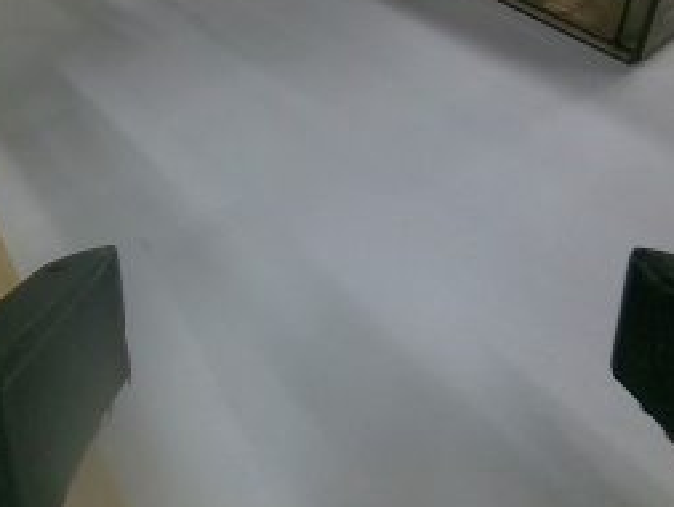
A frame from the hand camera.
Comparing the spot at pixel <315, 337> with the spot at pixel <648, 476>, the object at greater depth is the spot at pixel <315, 337>.
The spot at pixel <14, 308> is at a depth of 0.073 m.
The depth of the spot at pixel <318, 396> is 0.139 m.
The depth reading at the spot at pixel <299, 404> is 0.138 m.
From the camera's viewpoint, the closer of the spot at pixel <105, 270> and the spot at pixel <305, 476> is the spot at pixel <105, 270>.
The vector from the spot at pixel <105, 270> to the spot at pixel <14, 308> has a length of 0.015 m.
